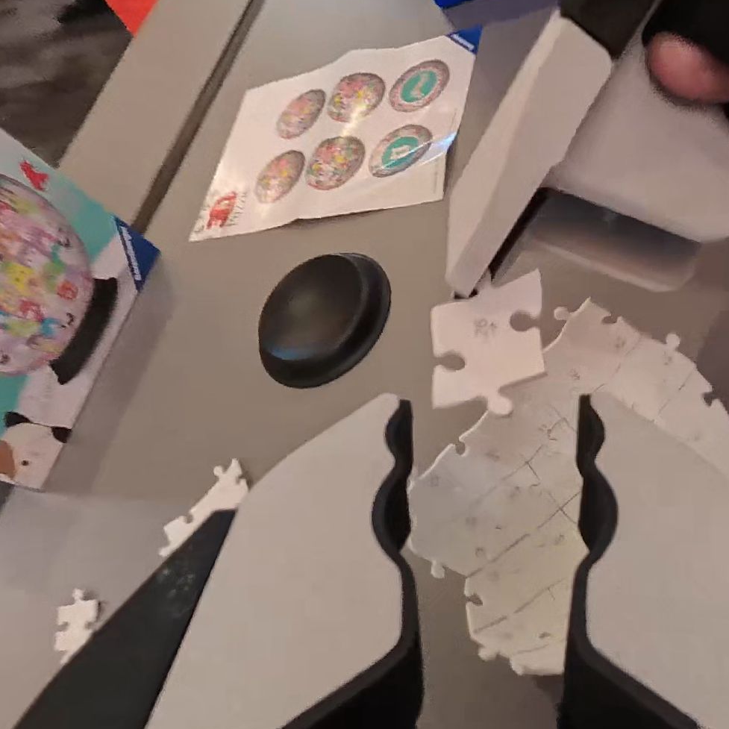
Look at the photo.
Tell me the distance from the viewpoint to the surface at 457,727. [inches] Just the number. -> 8.7
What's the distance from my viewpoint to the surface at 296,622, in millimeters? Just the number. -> 74
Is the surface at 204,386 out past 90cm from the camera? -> no
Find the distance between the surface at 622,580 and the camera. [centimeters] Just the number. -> 7.1
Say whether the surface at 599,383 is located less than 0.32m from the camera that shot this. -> yes
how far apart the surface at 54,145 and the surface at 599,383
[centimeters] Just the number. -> 276.8
